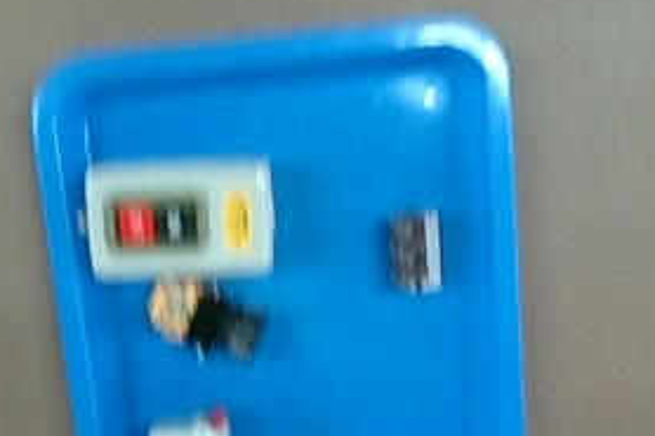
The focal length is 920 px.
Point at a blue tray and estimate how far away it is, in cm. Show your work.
Pixel: (378, 411)
Edge pixels: (64, 339), (517, 295)
Span in pixels = √((517 - 64)² + (339 - 295)²) = 455 px
True span ≈ 25.8 cm
Distance = focal length × true span / span in pixels = 920 × 25.8 / 455 = 52.2 cm
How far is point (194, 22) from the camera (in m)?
0.514
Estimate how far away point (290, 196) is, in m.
0.533
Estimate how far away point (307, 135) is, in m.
0.526
